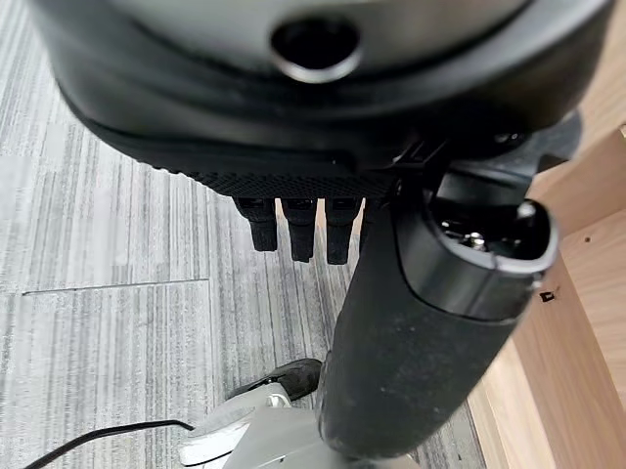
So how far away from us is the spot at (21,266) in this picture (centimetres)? It's 54.5 cm away.
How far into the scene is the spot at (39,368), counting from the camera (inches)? 19.4 in, roughly.
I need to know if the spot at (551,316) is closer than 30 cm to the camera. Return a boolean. false
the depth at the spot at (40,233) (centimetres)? Maybe 57.3 cm.
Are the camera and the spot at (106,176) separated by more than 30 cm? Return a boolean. true
